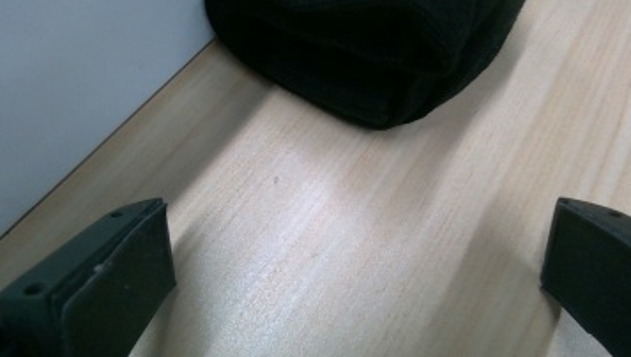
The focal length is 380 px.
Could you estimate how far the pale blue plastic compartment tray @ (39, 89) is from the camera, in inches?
3.4 in.
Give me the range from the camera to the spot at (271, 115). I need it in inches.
4.7 in.
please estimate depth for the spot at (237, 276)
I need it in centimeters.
9.5 cm.
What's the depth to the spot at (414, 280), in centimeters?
9.4 cm.
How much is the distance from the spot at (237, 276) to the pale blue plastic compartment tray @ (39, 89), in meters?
0.063 m.
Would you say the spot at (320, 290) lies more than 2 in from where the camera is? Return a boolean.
True
